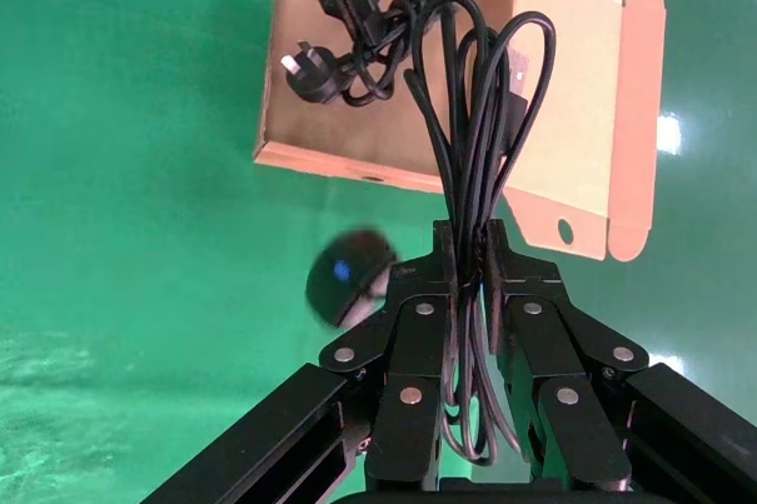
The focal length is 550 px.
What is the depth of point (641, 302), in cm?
55.2
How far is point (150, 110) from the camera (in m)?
0.375
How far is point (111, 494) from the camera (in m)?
0.356
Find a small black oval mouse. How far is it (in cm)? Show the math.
Pixel: (350, 267)
Endpoints: (321, 318), (381, 233)
Size in pixels = √((381 − 321)² + (318 − 233)²) = 104 px
Actual size ≈ 8.2 cm
Depth = focal length × actual size / size in pixels = 550 × 8.2 / 104 = 43.4 cm
